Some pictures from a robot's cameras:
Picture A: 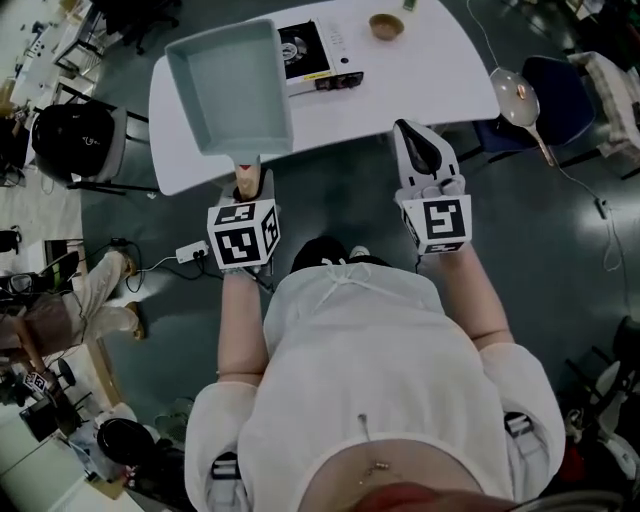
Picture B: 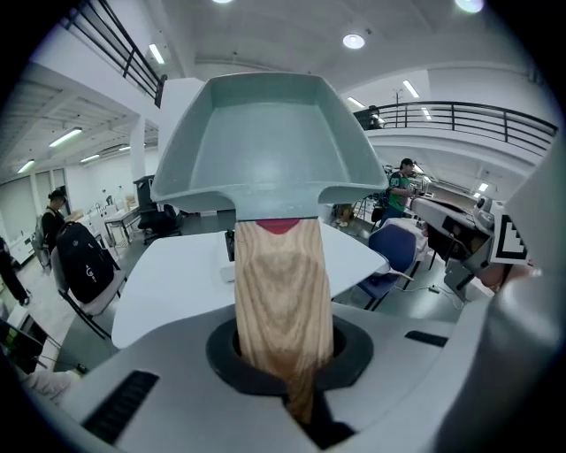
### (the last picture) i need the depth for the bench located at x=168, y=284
around 37.7 cm

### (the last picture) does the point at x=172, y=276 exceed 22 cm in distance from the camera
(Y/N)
Y

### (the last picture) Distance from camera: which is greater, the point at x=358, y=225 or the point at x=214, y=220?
the point at x=358, y=225

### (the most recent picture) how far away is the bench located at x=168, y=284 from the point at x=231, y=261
around 26.5 cm

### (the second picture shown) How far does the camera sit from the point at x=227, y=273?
around 41.1 cm

